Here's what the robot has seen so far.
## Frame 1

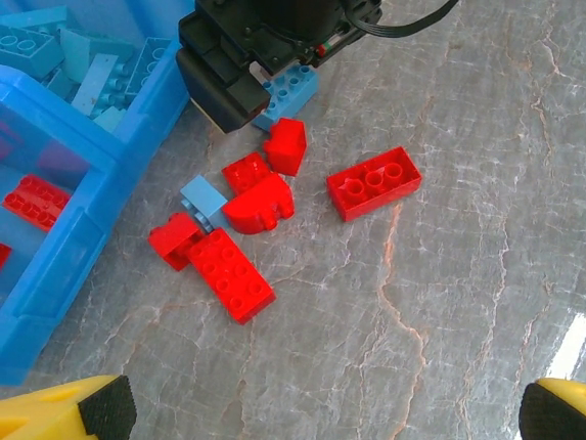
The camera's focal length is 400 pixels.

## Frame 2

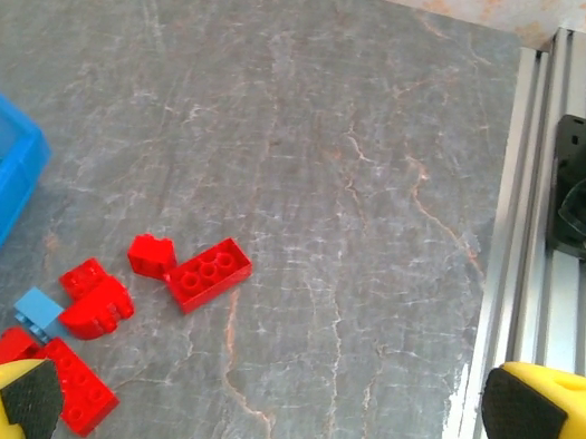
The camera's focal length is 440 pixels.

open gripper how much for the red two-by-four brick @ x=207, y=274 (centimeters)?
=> 3.5 cm
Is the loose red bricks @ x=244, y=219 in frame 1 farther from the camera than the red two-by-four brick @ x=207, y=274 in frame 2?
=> no
